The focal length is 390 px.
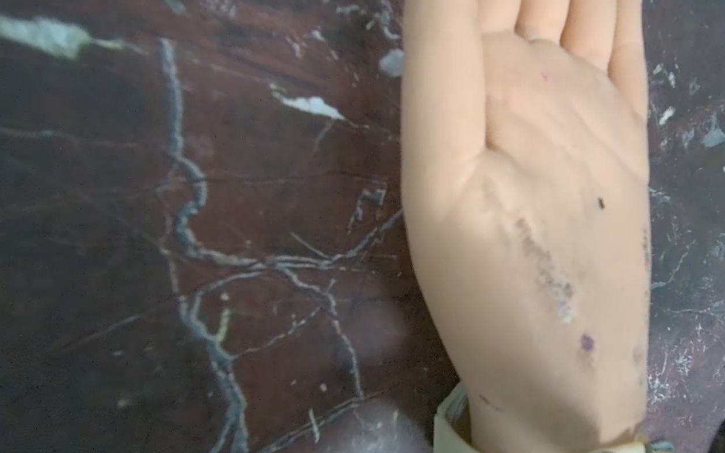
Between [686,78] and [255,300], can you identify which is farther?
[686,78]

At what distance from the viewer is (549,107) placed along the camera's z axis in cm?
8.8

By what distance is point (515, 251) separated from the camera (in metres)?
0.072

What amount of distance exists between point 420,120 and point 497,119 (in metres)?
0.019

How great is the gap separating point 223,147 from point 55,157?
0.030 meters

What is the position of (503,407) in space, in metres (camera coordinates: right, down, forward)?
(0.032, 0.039, 0.081)

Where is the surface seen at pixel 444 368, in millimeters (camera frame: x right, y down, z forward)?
(27, 43, 118)

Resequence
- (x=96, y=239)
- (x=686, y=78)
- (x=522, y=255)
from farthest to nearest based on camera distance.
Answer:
1. (x=686, y=78)
2. (x=96, y=239)
3. (x=522, y=255)

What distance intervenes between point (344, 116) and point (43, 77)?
5.9 centimetres

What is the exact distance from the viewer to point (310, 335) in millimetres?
106

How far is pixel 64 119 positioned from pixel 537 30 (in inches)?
4.25

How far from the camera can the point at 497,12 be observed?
0.300 feet

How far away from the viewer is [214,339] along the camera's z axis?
3.94 inches

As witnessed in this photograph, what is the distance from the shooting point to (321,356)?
10.7 cm

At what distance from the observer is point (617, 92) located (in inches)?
3.98

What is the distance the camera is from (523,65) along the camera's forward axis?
0.089 metres

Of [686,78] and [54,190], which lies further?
[686,78]

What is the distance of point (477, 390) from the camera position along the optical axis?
8.3 centimetres

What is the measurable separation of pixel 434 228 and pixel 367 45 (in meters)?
0.056

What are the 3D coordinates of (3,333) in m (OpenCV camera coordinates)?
(-0.069, 0.020, 0.090)

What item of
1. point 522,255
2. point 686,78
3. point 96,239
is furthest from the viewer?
point 686,78

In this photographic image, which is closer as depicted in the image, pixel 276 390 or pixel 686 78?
pixel 276 390

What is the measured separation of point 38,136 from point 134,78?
0.067ft
